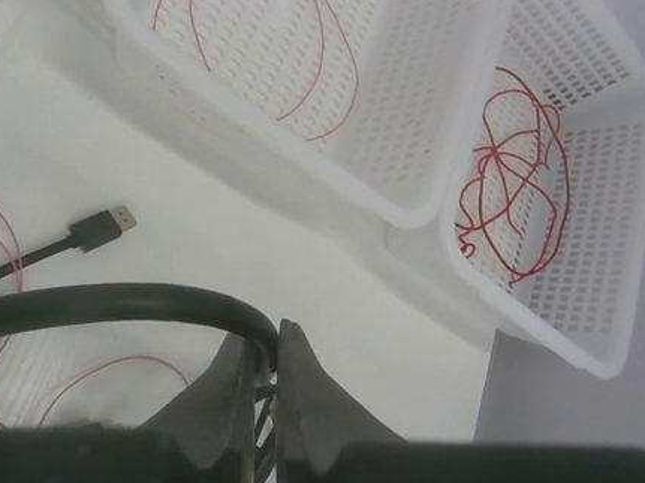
point (523,56) vs point (47,99), which is further away
Tell me briefly. -> Point (523,56) lies farther out.
point (430,352) vs point (493,419), which is further away
Tell me briefly. -> Point (493,419) lies farther out.
point (514,302) vs point (566,394), which is further away
Tell me briefly. -> Point (566,394) lies farther out.
Tell me the distance between the camera and point (413,129). Tell me briefly. -> 46.4 cm.
